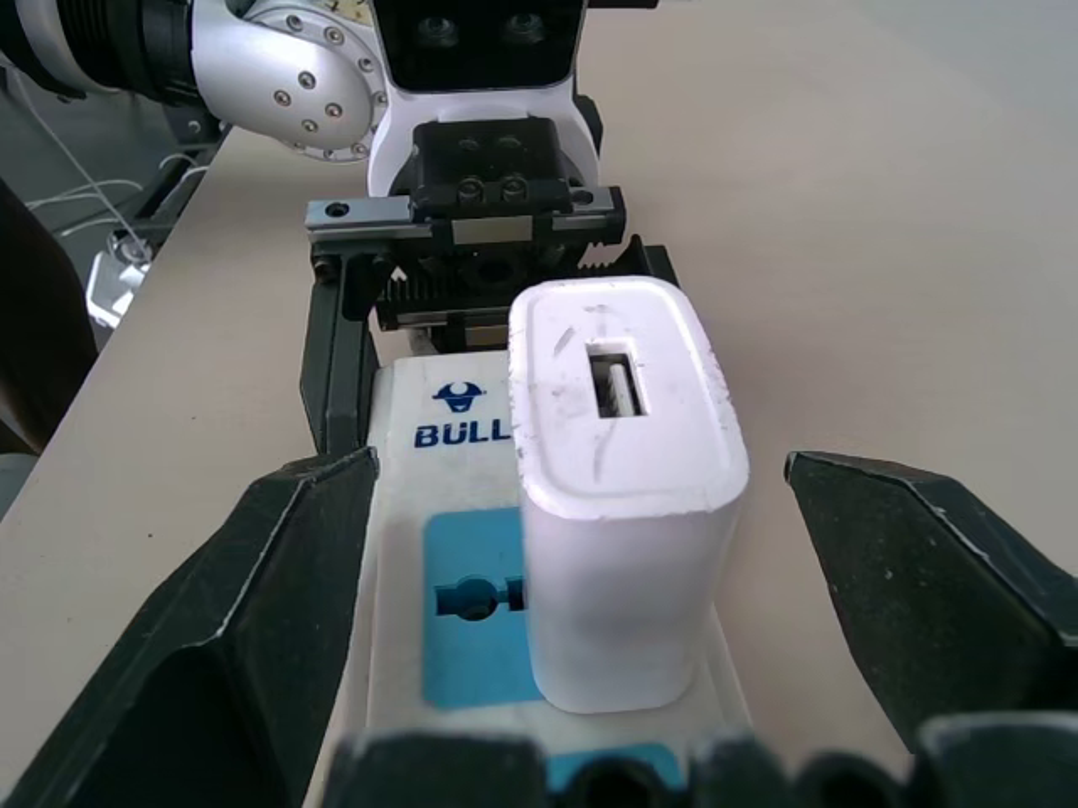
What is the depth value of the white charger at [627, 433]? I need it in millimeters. Approximately 80 millimeters.
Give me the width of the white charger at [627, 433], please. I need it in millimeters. Approximately 25 millimeters.
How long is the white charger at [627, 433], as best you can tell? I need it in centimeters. Approximately 6.3 centimeters.
